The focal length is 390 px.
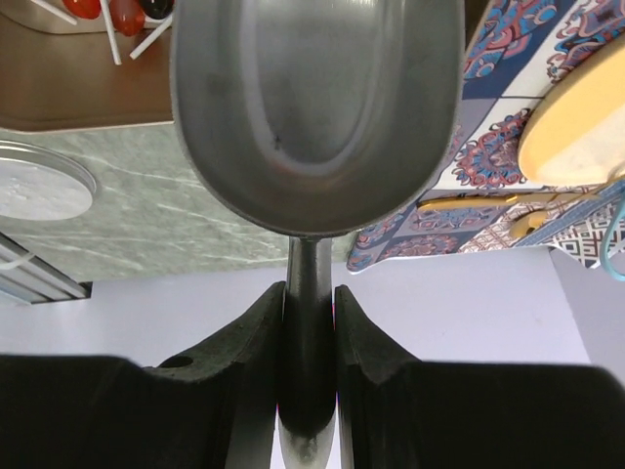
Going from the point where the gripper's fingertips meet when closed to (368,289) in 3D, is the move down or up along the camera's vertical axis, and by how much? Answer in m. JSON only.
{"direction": "down", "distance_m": 0.065}

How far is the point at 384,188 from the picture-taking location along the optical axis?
0.106m

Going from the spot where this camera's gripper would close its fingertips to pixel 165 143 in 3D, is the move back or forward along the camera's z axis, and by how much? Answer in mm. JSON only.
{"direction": "forward", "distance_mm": 101}

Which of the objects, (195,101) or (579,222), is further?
(579,222)

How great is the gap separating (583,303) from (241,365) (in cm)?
66.2

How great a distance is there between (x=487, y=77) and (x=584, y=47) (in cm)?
5.3

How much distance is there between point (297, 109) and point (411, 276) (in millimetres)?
502

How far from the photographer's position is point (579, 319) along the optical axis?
1.926ft

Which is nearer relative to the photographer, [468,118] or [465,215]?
[468,118]

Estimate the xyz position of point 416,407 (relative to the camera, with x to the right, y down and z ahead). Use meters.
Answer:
(0.009, 0.016, 0.036)

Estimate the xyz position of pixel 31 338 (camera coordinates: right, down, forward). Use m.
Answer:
(-0.371, 0.136, 0.488)

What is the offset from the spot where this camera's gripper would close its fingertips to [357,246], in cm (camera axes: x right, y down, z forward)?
(4.9, -0.3, 29.7)

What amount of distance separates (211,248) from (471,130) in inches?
11.39

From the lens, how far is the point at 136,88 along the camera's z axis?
0.158 m

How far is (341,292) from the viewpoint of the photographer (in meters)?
0.119

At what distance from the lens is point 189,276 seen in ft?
1.769

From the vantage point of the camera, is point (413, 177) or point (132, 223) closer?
point (413, 177)

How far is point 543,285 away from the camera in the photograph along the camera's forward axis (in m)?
0.611

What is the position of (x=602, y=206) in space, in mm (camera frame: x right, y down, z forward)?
(335, -31, 452)

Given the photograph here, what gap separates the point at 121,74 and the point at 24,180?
0.477ft

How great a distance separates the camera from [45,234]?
0.343 m

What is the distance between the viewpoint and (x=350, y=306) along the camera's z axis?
0.346ft

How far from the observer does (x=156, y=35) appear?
0.523 feet

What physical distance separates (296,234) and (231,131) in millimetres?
34

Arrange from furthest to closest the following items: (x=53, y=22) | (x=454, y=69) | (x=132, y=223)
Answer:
1. (x=132, y=223)
2. (x=53, y=22)
3. (x=454, y=69)

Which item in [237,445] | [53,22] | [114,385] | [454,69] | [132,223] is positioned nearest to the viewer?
[114,385]

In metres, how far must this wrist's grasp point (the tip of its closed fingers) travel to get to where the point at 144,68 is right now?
0.114
